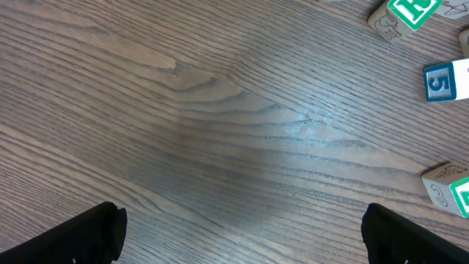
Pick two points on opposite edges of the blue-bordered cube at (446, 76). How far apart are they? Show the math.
Actual span ≈ 2.9 cm
Endpoints: (445, 63), (449, 99)
Span in pixels = √((449 - 445)² + (99 - 63)²) = 36 px
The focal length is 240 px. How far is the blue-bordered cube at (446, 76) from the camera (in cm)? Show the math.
Distance from the camera = focal length · actual span / span in pixels = 240 · 2.9 / 36 = 19.3 cm
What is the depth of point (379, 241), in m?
0.078
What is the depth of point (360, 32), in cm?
21.0
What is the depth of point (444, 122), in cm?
21.0
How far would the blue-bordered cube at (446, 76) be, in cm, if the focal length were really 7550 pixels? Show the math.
Distance from the camera = focal length · actual span / span in pixels = 7550 · 2.9 / 36 = 608.2 cm
